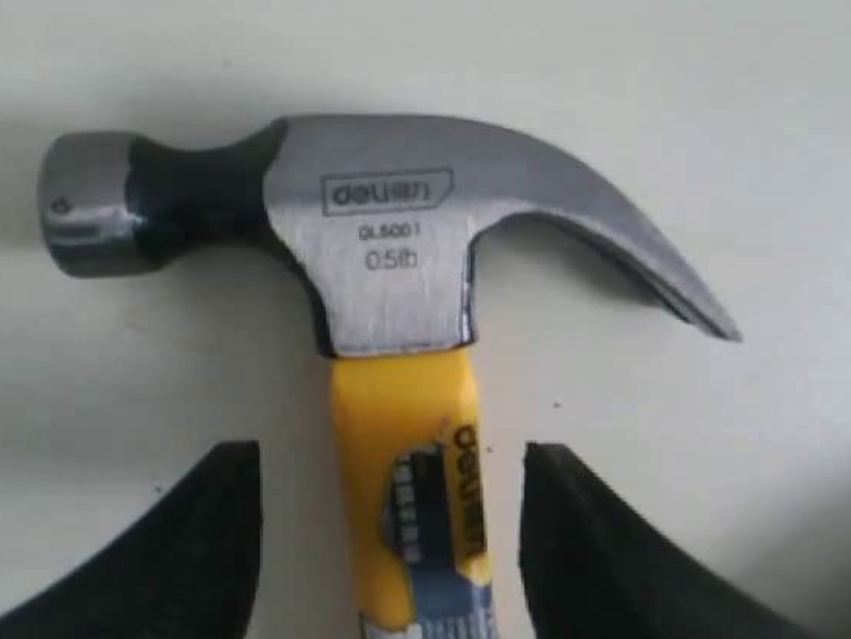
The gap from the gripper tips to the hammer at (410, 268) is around 3.7 centimetres.
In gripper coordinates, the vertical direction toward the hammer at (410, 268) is up.
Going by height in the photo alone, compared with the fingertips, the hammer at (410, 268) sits higher.
